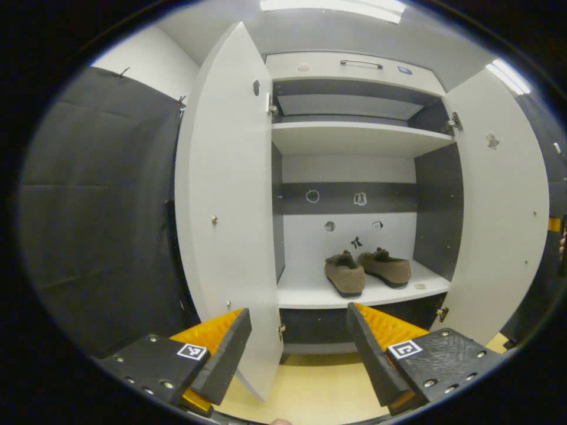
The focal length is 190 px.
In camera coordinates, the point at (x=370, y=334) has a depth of 3.4 inches.
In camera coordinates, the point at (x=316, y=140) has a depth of 18.3 inches.
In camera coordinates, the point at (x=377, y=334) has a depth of 3.3 inches.
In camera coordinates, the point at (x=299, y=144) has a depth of 20.0 inches.
